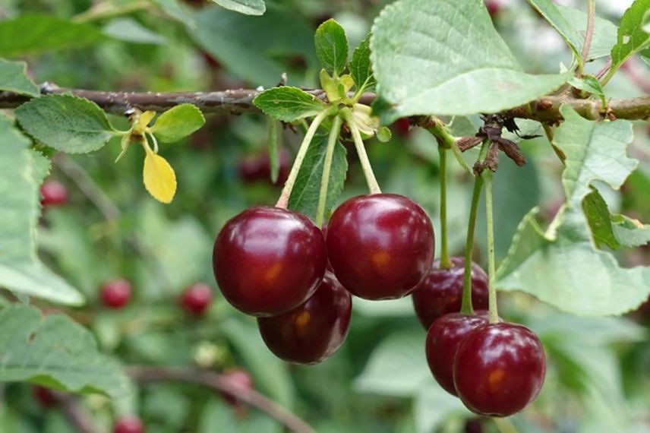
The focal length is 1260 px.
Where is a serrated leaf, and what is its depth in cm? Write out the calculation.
Pixel: (65, 123)
Endpoints: (14, 111), (114, 134)
Apparent size = sqrt((114 - 14)^2 + (134 - 111)^2) = 103 px
Actual size ≈ 2.0 cm
Distance = focal length * actual size / apparent size = 1260 * 2.0 / 103 = 24.5 cm
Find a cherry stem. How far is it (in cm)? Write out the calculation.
Pixel: (490, 247)
Endpoints: (487, 169), (493, 323)
Apparent size = sqrt((493 - 487)^2 + (323 - 169)^2) = 154 px
Actual size ≈ 2.9 cm
Distance = focal length * actual size / apparent size = 1260 * 2.9 / 154 = 23.7 cm
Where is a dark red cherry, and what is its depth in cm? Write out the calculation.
Pixel: (269, 260)
Endpoints: (217, 279), (323, 240)
Apparent size = sqrt((323 - 217)^2 + (279 - 240)^2) = 113 px
Actual size ≈ 2.0 cm
Distance = focal length * actual size / apparent size = 1260 * 2.0 / 113 = 22.3 cm
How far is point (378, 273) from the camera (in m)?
0.228
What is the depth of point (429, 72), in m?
0.206
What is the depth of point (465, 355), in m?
0.232
